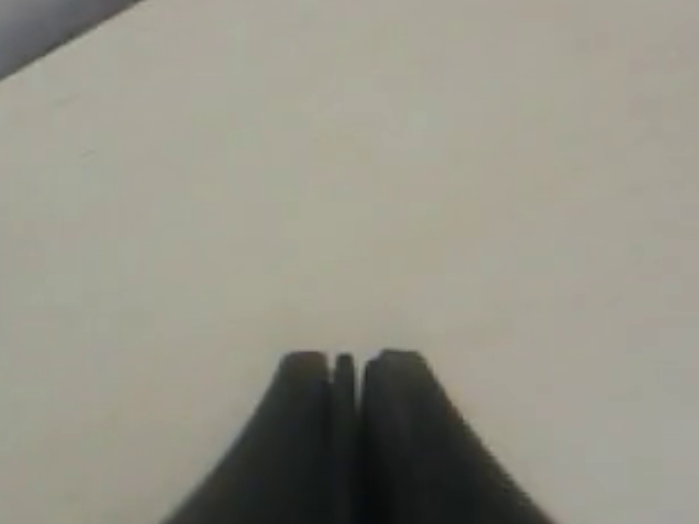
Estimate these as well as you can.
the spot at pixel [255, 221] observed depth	31.7 cm
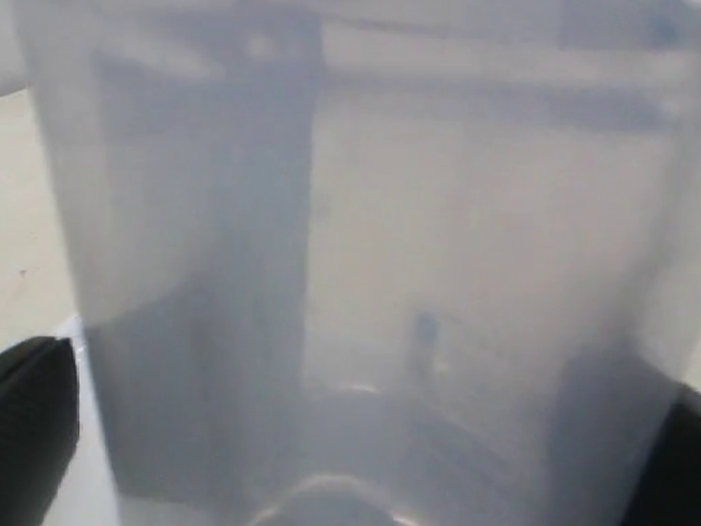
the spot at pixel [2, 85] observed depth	45.0 cm
